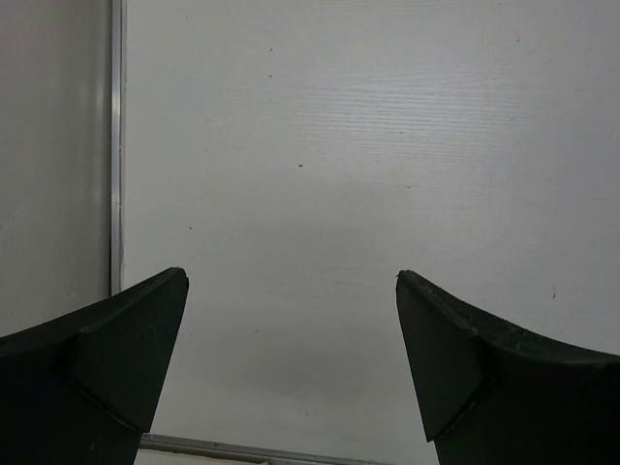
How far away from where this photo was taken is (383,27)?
0.368 meters

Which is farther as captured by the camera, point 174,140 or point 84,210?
point 84,210

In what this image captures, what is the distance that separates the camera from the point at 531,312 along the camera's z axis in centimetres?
37.2

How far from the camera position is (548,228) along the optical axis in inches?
14.32

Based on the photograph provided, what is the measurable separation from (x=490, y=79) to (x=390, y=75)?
0.308 ft

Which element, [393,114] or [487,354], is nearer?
[487,354]

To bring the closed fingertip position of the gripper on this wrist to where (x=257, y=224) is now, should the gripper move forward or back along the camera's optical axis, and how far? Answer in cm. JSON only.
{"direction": "forward", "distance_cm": 25.1}

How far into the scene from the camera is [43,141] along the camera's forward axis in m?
0.390

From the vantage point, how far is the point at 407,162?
14.79 inches

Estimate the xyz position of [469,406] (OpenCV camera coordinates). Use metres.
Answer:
(0.037, 0.038, 0.084)

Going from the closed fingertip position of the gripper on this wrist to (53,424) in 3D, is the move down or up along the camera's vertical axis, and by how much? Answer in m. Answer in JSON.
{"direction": "down", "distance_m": 0.020}

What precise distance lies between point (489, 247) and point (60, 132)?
0.463 m

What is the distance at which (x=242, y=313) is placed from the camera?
0.411 metres

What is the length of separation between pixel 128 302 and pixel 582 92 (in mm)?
423

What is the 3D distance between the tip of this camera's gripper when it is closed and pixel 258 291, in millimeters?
264

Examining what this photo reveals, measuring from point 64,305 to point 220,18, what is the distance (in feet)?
1.137

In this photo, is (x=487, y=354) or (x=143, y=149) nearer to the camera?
(x=487, y=354)

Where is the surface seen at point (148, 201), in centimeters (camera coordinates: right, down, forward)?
(-16.8, -3.7, 41.5)

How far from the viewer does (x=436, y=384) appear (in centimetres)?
10.5

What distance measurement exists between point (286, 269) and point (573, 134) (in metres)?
0.306

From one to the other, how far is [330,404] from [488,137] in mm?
316

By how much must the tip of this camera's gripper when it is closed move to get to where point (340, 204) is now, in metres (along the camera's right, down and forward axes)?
(0.044, -0.049, 0.238)

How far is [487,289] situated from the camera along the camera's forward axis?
1.233 feet

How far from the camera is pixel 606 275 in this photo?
36.1cm

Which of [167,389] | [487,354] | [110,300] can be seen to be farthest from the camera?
[167,389]

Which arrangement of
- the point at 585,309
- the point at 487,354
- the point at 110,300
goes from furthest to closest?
the point at 585,309 > the point at 110,300 > the point at 487,354

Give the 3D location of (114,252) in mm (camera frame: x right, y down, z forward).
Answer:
(-213, 18, 428)
